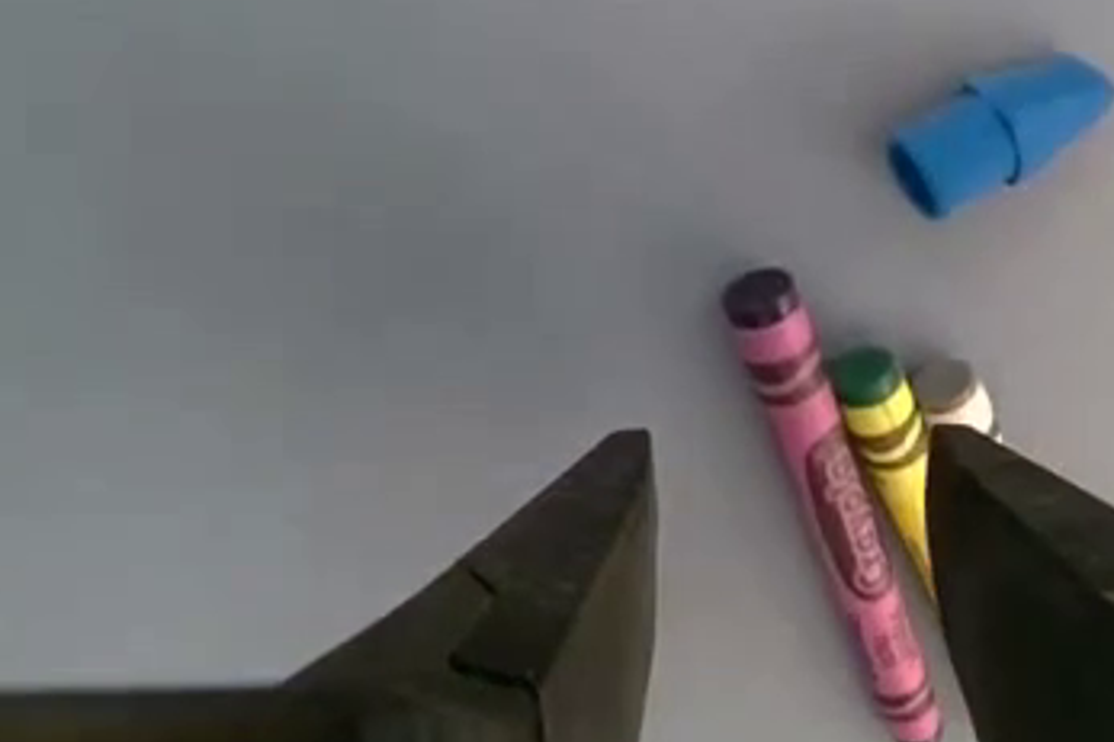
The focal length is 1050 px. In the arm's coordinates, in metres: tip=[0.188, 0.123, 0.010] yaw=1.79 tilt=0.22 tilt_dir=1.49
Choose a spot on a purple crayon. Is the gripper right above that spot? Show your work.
Purple crayon: at (823, 502)
Going straight down, the gripper lands at: (745, 408)
Error right in the picture ~ 0.009 m
Error up in the picture ~ -0.013 m
Picture right, in the arm's axes = (cos(yaw), sin(yaw)) = (cos(1.79), sin(1.79)) = (-0.217, 0.976)
Picture up, in the arm's axes = (-sin(yaw), cos(yaw)) = (-0.976, -0.217)
Move = error right * picture right + error up * picture up = 0.009 * (-0.217, 0.976) + (-0.013) * (-0.976, -0.217) = (0.011, 0.012) m
Goal = tip + move = (0.188, 0.123) + (0.011, 0.012) = (0.199, 0.135) m
Length of the move = sqrt(0.011**2 + 0.012**2) = 0.016 m
Lined up (within 0.02 m)? 0.016 < 0.02, so yes
